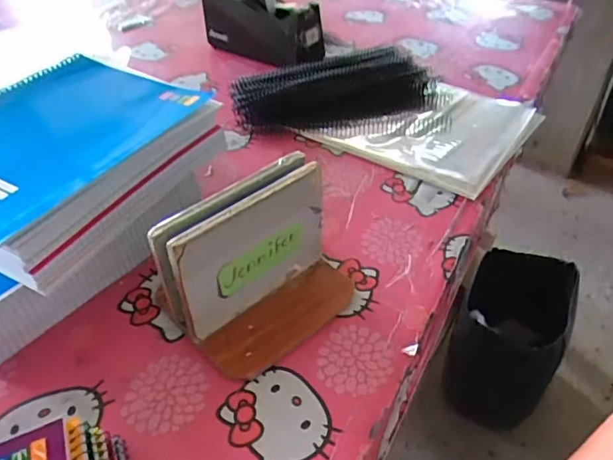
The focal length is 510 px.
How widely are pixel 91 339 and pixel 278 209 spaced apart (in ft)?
0.651

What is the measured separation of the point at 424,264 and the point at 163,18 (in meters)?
0.765

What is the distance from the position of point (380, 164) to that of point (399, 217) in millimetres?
97

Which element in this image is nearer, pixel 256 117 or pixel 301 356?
pixel 301 356

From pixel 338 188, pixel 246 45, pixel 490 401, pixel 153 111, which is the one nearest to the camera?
pixel 153 111

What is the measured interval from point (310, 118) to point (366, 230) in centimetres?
21.2

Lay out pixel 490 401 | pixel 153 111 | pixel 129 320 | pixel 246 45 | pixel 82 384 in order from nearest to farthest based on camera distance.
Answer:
pixel 82 384 → pixel 129 320 → pixel 153 111 → pixel 246 45 → pixel 490 401

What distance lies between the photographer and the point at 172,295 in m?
0.416

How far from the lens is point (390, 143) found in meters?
0.650

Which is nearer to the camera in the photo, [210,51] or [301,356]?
[301,356]

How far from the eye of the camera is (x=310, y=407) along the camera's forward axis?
40.1 cm

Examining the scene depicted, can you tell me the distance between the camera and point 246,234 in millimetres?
416

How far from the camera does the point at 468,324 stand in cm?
108.7

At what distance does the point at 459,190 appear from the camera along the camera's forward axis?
1.970ft

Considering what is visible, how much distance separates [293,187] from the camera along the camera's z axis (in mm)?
426

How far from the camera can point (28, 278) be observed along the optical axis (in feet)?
1.320

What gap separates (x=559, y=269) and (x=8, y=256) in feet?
3.742

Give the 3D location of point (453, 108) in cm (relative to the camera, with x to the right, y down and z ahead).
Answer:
(20.8, -17.3, 72.9)

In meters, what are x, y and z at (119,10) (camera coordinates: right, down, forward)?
(-0.390, -0.455, 1.070)

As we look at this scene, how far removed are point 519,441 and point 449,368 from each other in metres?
0.257

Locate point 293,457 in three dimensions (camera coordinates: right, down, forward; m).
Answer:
(-0.010, 0.165, 0.373)

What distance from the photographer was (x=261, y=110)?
686 mm

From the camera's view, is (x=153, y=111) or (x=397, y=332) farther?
(x=153, y=111)
